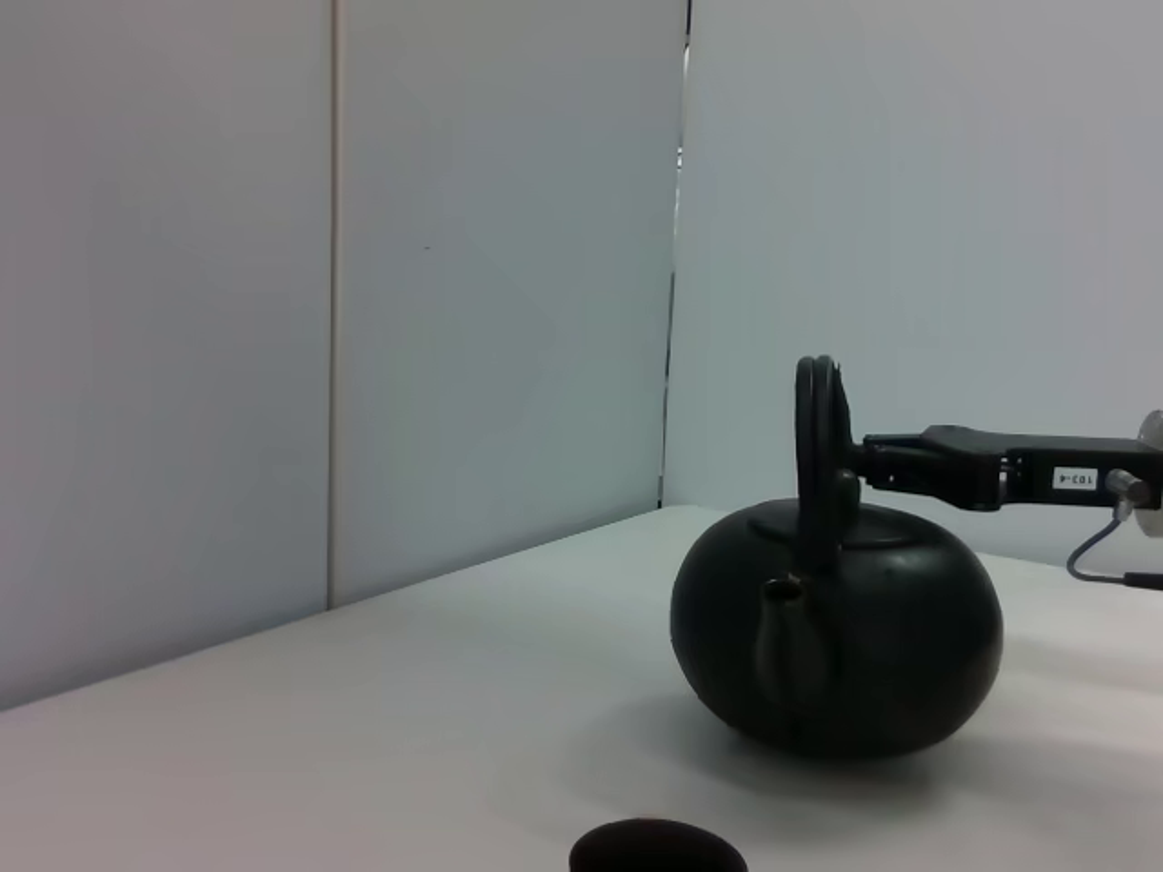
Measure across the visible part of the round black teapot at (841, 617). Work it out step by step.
True size ≈ 13.4 cm
Edges: (769, 742), (938, 451)
Apparent size = √((938 - 769)² + (742 - 451)²) = 337 px
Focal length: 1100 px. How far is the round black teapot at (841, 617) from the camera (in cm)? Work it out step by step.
Depth = focal length × true size / apparent size = 1100 × 13.4 / 337 = 43.7 cm
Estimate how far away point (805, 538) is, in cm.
41.2
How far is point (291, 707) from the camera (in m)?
0.494
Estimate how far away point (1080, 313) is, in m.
0.791
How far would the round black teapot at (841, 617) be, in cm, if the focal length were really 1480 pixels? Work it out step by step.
Depth = focal length × true size / apparent size = 1480 × 13.4 / 337 = 58.8 cm
